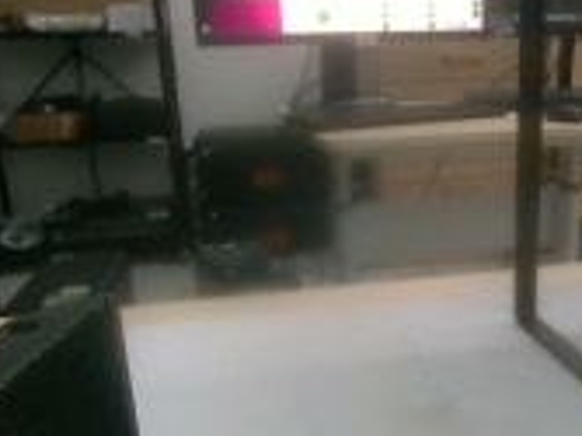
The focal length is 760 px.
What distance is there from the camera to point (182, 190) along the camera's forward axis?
9.399ft

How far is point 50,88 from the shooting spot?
3.11 m

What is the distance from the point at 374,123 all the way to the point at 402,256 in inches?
19.85

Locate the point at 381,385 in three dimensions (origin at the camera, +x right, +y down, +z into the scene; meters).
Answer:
(0.037, 0.068, 0.302)

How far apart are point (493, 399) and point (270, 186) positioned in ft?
7.82

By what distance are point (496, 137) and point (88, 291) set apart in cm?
80.1

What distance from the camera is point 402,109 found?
1.49m

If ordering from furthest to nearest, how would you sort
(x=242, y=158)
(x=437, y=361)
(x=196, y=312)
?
(x=242, y=158) > (x=196, y=312) > (x=437, y=361)

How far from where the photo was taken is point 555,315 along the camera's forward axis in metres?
0.36

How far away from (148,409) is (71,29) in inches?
106.86

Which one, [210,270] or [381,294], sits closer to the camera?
[381,294]

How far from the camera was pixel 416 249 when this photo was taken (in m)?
1.82

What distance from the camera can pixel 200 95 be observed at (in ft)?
10.11

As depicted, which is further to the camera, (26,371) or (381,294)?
(381,294)

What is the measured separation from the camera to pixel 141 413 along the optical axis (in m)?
0.30

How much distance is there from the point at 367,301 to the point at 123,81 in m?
2.86

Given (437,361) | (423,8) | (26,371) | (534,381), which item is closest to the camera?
(26,371)

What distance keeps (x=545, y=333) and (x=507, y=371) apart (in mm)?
44

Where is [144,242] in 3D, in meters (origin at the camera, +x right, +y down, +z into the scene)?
(-0.475, 0.090, 2.661)

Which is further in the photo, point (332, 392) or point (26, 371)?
point (332, 392)

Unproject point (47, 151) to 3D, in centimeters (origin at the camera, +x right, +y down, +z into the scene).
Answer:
(-90.5, -23.9, 312.1)

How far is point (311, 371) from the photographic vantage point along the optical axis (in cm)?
32.0

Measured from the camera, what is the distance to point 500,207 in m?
1.82
